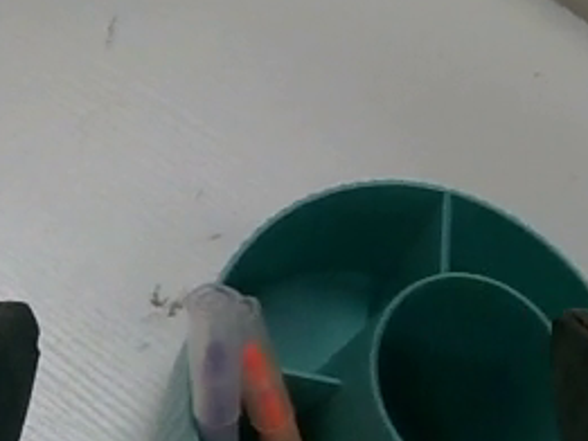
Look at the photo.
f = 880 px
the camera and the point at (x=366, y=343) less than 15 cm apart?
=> no
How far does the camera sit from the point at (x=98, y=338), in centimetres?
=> around 33.3 cm
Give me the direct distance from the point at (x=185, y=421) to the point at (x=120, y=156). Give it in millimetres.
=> around 160 mm
